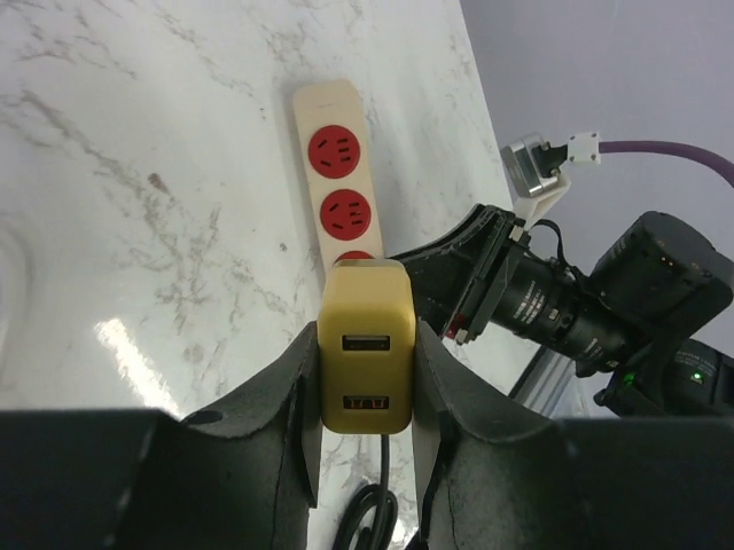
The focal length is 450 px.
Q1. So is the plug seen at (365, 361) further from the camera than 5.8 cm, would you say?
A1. yes

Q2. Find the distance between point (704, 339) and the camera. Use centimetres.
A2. 57.4 cm

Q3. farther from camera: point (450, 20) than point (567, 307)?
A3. yes

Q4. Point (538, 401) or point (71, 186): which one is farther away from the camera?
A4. point (538, 401)

